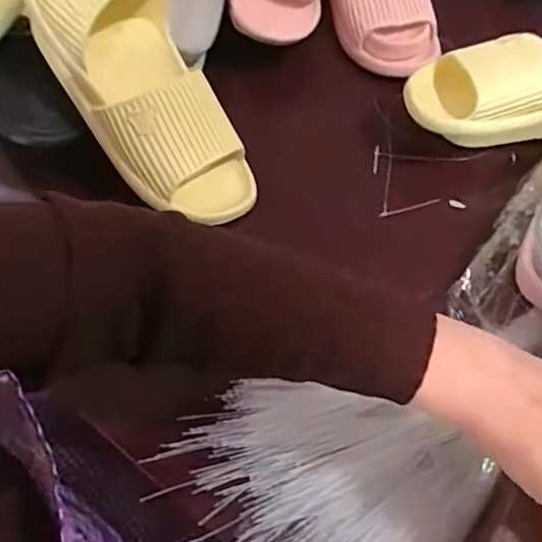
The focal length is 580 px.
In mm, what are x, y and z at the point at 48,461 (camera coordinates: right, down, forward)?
(-102, 88, 274)

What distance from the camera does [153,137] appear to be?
50.8cm

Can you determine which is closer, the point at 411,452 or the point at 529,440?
the point at 529,440

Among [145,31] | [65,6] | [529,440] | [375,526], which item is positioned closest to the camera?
[529,440]

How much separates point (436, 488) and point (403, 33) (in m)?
0.481

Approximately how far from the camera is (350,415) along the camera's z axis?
0.425 m

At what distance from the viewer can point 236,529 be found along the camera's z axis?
0.403 m

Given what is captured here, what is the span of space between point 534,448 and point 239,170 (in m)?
0.356

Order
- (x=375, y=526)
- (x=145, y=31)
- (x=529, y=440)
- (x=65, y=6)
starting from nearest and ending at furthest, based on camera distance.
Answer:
(x=529, y=440), (x=375, y=526), (x=65, y=6), (x=145, y=31)

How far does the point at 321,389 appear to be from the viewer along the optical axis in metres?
0.440

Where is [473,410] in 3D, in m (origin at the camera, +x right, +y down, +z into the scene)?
(0.108, 0.074, 0.303)

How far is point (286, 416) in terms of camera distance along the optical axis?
1.410 ft

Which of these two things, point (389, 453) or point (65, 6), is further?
point (65, 6)

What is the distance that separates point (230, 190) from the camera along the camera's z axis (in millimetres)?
550

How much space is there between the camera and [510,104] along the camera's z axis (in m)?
0.519

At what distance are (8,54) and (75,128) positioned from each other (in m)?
0.121

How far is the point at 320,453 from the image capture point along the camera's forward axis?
410mm

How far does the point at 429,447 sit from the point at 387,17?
46.8cm

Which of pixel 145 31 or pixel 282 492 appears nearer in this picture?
pixel 282 492

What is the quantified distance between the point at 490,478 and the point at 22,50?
21.62 inches

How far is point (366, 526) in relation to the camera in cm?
38.3

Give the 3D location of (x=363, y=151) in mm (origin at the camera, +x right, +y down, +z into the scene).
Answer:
(112, -144, 695)

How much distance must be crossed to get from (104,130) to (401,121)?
0.965 ft
